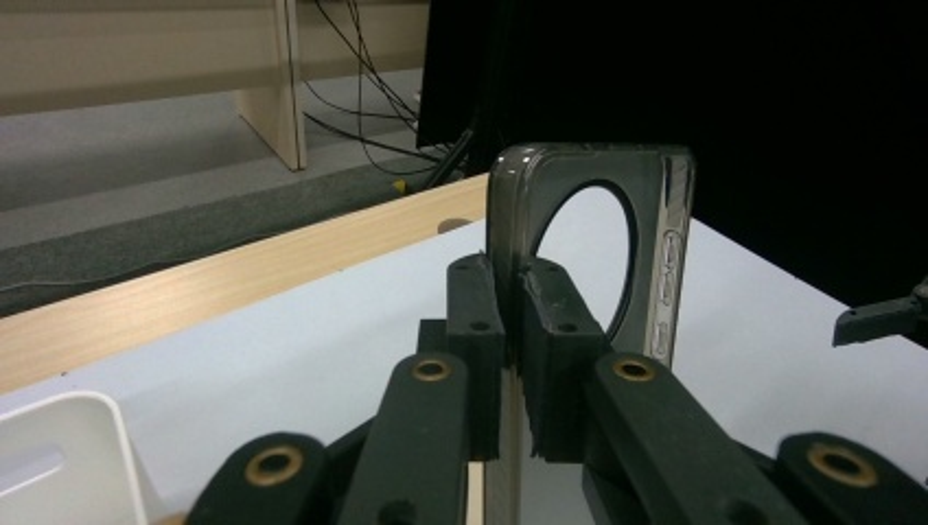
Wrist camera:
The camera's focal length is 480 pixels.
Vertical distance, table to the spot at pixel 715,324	0.000 m
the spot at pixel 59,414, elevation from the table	0.093 m
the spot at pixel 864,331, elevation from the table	0.121 m
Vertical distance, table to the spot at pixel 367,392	0.000 m
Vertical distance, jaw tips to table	0.211 m
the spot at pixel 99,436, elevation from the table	0.073 m
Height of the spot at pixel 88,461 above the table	0.060 m
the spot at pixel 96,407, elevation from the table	0.093 m
